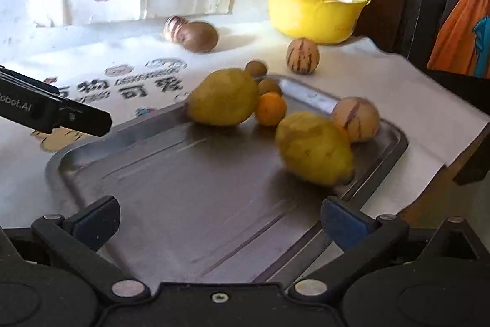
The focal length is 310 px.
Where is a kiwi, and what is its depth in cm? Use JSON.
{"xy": [199, 36], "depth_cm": 45.4}
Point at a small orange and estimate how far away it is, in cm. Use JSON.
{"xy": [270, 107], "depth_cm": 29.9}
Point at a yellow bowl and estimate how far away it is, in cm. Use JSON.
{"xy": [313, 14], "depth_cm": 48.9}
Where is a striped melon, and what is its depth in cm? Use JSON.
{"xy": [356, 118], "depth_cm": 27.4}
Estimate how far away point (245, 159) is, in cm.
27.0
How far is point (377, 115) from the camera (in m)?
0.280
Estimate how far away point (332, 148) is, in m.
0.214
